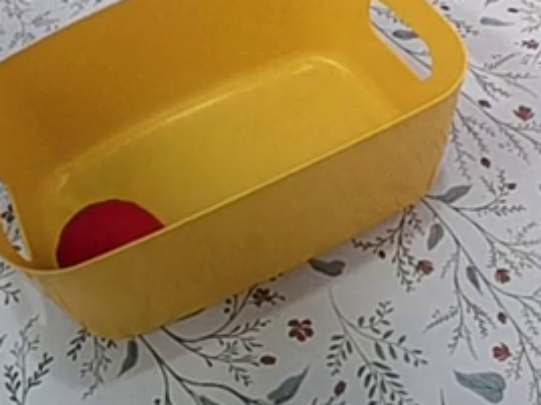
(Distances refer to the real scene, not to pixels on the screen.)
Distance of pixel (182,49) relative to pixel (35,297)? Answer: 22.0 cm
How far is pixel (118,258) from me, looking through this camera? Answer: 34.9 cm
Pixel (103,182) is how far from the camera? Answer: 52.6 cm
Is pixel (420,216) out past 70 cm from the camera? Answer yes or no. Answer: no
Please tell me the depth of pixel (35,297) as seen from the camera. Answer: 47.4 cm
Tell me the distance from the viewpoint to pixel (182,49). Answer: 52.8 cm
